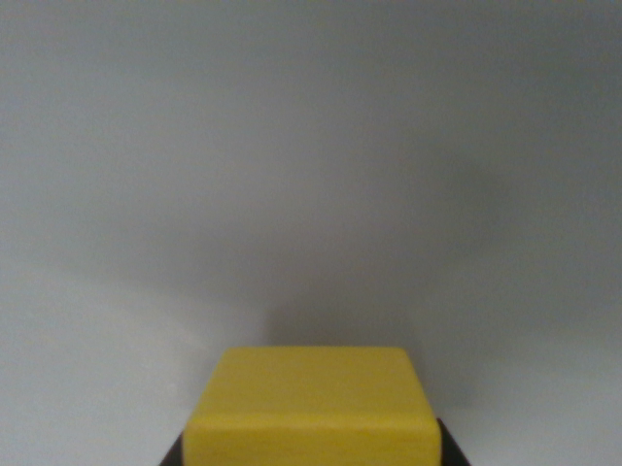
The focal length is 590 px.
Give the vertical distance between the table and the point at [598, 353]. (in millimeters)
Around 0 millimeters

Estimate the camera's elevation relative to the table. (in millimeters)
Around 150 millimeters

